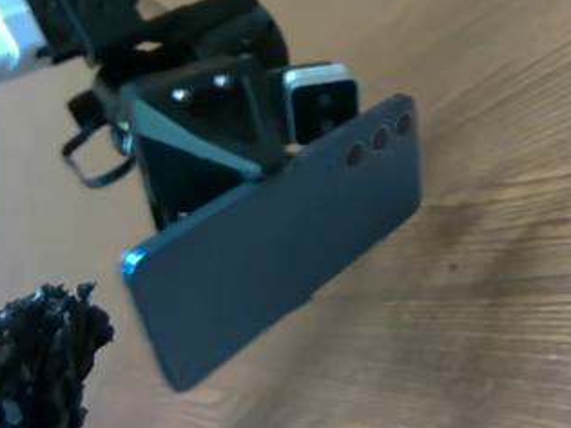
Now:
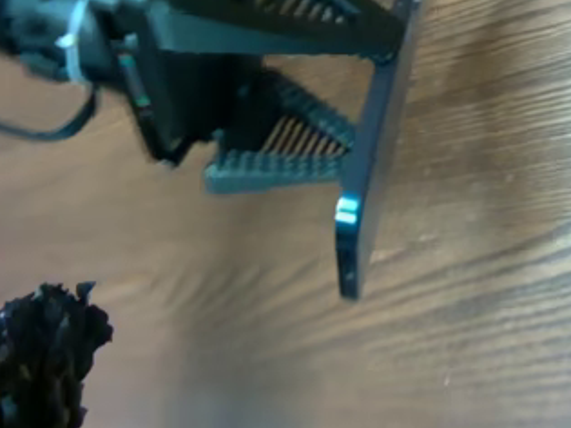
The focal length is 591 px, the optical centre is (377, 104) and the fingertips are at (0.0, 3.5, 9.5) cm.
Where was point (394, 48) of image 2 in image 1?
[268, 171]
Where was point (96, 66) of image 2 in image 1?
[133, 146]
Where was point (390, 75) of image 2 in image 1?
[260, 191]
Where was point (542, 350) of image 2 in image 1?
out of view
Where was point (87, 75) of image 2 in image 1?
[131, 152]
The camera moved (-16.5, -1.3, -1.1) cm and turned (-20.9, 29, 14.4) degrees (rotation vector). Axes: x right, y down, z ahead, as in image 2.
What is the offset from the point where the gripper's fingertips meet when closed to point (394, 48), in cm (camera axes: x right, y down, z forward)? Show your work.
In image 1: (268, 171)
Lens distortion: small
With the camera's turn undone = (268, 171) rotated by (20.9, -29, -14.4) degrees = (-118, 17)
Parallax in x = -118 - 394 = -512 px
Pixels from centre = -118 - 377 = -495 px
Depth = (focal length · move right - pixels from centre · move ahead) / parallax = (591 · (-16.5) - (-495) · (-1.1)) / (-512) = (-9751.5 - 544.5) / (-512) = -10296 / (-512) = 20.1 cm
Right of the camera = (x - centre x) · depth / focal length = (394 - 377) · 20.1 / 591 = 0.6 cm
Down from the camera = (y - centre y) · depth / focal length = (48 - 104) · 20.1 / 591 = -1.9 cm
Offset = (right, down, depth) - fingertips = (0.6, -1.9, 20.1) - (0.0, 3.5, 9.5) = (0.6, -5.4, 10.6) cm
Between the fingers? no
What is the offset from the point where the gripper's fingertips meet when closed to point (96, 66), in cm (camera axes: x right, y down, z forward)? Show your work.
In image 1: (133, 146)
Lens distortion: small
With the camera's turn undone = (133, 146) rotated by (20.9, -29, -14.4) degrees = (-380, 33)
Parallax in x = -380 - 96 = -476 px
Pixels from centre = -380 - 377 = -757 px
Depth = (focal length · move right - pixels from centre · move ahead) / parallax = (591 · (-16.5) - (-757) · (-1.1)) / (-476) = (-9751.5 - 832.7) / (-476) = -10584.2 / (-476) = 22.2 cm
Right of the camera = (x - centre x) · depth / focal length = (96 - 377) · 22.2 / 591 = -10.6 cm
Down from the camera = (y - centre y) · depth / focal length = (66 - 104) · 22.2 / 591 = -1.4 cm
Offset = (right, down, depth) - fingertips = (-10.6, -1.4, 22.2) - (0.0, 3.5, 9.5) = (-10.6, -4.9, 12.7) cm
Between the fingers? no
